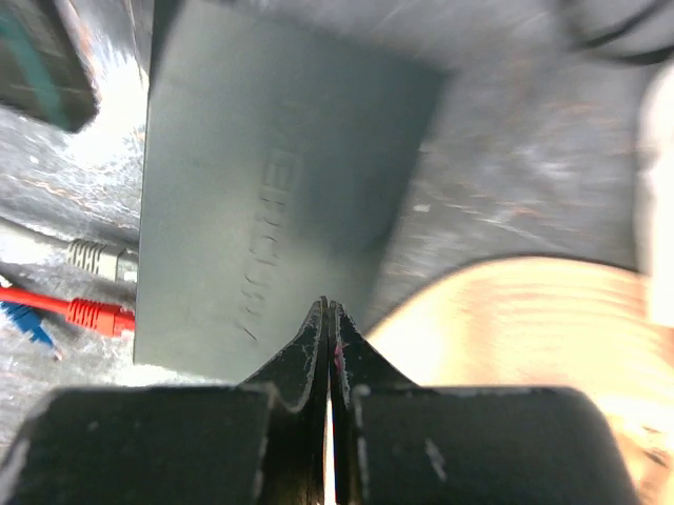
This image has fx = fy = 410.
Between the spot at (x=60, y=279) and the spot at (x=179, y=142), the lens is nearest to the spot at (x=179, y=142).
The estimated depth of the spot at (x=432, y=287) from the camera is 8.0 inches.
Measured point to point, the spot at (x=529, y=406) and the spot at (x=92, y=180) are 7.7 inches apart.
Between the spot at (x=561, y=86) and the spot at (x=529, y=406), the one lying at greater depth is the spot at (x=561, y=86).
